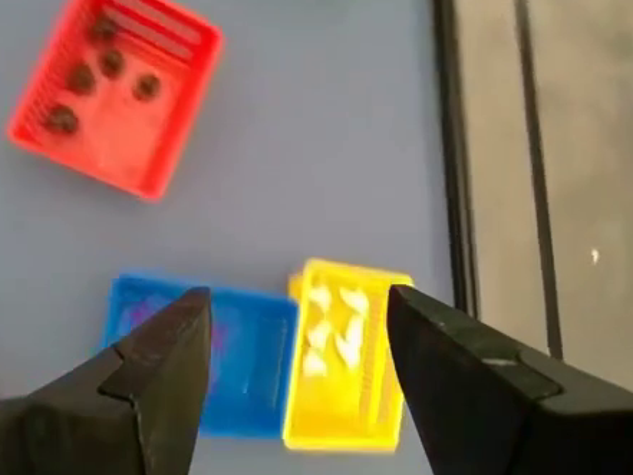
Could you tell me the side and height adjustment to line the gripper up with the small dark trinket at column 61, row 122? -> left by 17 cm, up by 1 cm
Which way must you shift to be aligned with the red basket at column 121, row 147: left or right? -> left
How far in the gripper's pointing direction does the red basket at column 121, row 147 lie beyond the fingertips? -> 30 cm
